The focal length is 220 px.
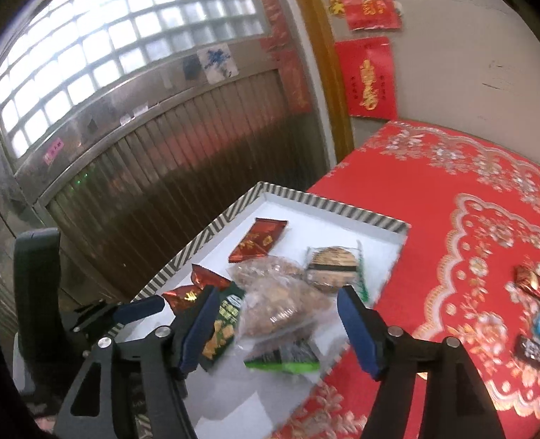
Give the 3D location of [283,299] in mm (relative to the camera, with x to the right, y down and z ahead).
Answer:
(11, 68, 176)

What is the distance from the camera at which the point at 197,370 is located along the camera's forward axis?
0.17 m

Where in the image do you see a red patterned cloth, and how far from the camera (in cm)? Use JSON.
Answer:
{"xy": [447, 208], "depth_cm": 22.9}

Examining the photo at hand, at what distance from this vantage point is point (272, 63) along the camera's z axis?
44.5cm

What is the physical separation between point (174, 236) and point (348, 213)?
36.0 centimetres

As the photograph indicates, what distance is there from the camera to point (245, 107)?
0.45 m

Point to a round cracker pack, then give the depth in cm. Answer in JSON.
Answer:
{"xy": [329, 268], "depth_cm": 19.8}

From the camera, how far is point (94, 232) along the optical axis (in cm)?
30.9

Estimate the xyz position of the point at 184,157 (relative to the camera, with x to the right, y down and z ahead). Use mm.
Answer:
(-171, -126, 401)

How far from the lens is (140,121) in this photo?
12.15 inches

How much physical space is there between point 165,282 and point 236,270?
0.359ft

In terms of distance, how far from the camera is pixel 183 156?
0.40 metres

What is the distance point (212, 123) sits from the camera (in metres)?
0.41

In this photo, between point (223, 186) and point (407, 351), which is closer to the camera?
point (407, 351)

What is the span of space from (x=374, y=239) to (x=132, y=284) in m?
0.47

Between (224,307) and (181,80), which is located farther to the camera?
(181,80)

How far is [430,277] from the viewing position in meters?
0.17

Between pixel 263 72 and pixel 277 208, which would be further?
pixel 263 72

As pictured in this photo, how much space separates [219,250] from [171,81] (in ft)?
1.07

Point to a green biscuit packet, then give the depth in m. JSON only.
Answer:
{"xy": [224, 327], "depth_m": 0.195}
